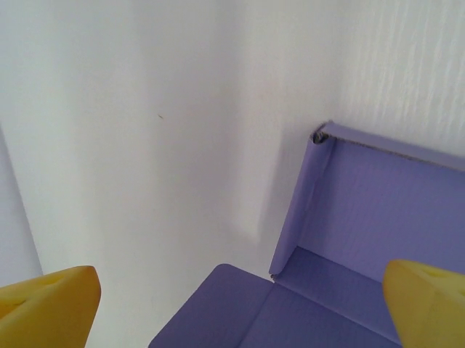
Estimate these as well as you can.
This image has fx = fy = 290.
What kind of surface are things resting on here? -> A plain, whitish surface
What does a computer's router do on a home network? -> Directs traffic between devices and the internet
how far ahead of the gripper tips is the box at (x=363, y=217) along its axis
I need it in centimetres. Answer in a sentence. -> Moving straight along its axis, the tool tip reaches the level of the box at (x=363, y=217) after 9.2cm.
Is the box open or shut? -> The box is open.
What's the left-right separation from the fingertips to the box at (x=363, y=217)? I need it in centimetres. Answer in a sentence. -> To be in line with the box at (x=363, y=217), the fingertips should slide 8.7cm to the right.
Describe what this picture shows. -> An open purple cardboard box sits on a pale surface, with the yellow tips of a gripper at the lower left and lower right.
